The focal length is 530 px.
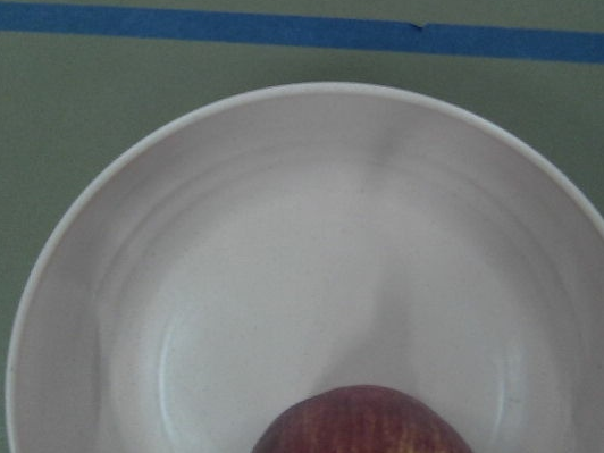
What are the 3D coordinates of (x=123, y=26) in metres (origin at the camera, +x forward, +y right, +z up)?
(0.184, -0.062, 0.069)

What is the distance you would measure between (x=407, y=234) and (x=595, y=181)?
2.61 inches

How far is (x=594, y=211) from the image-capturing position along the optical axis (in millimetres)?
148

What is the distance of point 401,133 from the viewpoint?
0.525 feet

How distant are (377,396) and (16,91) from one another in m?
0.161

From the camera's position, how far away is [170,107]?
0.185 m

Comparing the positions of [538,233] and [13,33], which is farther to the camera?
[13,33]

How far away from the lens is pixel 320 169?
0.173 meters

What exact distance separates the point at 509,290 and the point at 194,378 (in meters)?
0.111

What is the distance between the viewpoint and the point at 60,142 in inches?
7.47

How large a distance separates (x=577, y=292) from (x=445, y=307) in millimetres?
41

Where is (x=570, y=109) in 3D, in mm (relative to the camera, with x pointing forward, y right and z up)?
(173, 90, 39)

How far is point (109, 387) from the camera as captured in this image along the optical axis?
7.32 inches

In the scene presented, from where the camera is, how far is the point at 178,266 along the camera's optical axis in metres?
0.182

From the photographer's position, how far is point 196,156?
16.5 centimetres

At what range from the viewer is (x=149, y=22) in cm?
18.3

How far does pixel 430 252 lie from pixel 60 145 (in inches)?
5.29

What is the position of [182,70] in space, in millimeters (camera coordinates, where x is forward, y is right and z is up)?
(184, -41, 54)

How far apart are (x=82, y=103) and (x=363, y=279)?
116 millimetres
